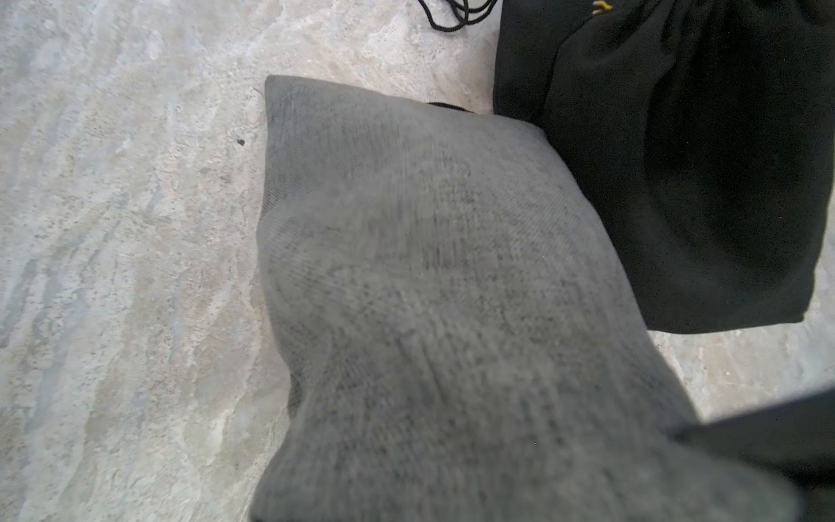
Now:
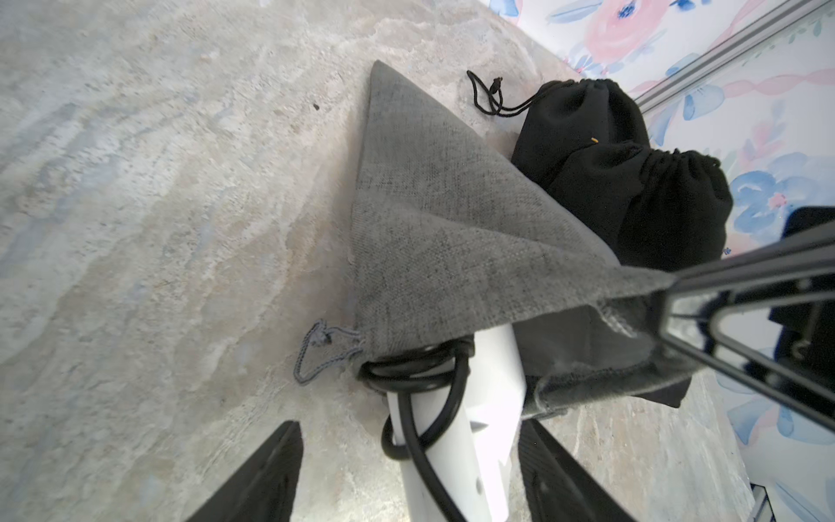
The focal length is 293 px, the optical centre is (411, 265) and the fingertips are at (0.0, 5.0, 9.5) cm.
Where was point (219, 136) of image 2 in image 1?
[157, 225]
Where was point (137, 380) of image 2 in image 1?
[163, 469]
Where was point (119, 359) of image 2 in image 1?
[144, 458]
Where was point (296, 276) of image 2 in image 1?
[269, 331]
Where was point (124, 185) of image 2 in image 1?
[96, 312]
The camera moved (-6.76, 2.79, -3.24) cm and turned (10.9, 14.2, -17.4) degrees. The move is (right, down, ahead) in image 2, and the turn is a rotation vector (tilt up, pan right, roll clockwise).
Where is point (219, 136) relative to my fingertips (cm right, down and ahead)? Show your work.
Match in image 1: (157, 225)
Lens distortion: small
Corrected for the turn = (157, 225) rotated by (-10.9, -14.2, 17.4) degrees = (32, 171)
Parallax in x = 32 − 219 = -187 px
Pixels from centre = 32 − 411 = -379 px
Depth = (focal length × move right − pixels from centre × move ahead) / parallax = (293 × (-6.76) − (-379) × (-3.24)) / (-187) = (-1980.68 − 1227.96) / (-187) = -3208.64 / (-187) = 17.2 cm
Right of the camera ≈ -11.3 cm
Down from the camera ≈ -7.1 cm
Offset = (right, down, depth) − fingertips = (-11.3, -7.1, 17.2) − (0.0, 5.0, 9.5) = (-11.3, -12.1, 7.7) cm
Would closing now pinch that exact spot? no
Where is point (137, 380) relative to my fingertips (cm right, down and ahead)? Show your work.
Match in image 1: (163, 469)
Lens distortion: small
Corrected for the turn = (163, 469) rotated by (-10.9, -14.2, 17.4) degrees = (-176, 516)
Parallax in x = -176 − 137 = -313 px
Pixels from centre = -176 − 411 = -587 px
Depth = (focal length × move right − pixels from centre × move ahead) / parallax = (293 × (-6.76) − (-587) × (-3.24)) / (-313) = (-1980.68 − 1901.88) / (-313) = -3882.56 / (-313) = 12.4 cm
Right of the camera ≈ -11.7 cm
Down from the camera ≈ 4.6 cm
Offset = (right, down, depth) − fingertips = (-11.7, 4.6, 12.4) − (0.0, 5.0, 9.5) = (-11.7, -0.4, 2.9) cm
Would closing now pinch that exact spot? no
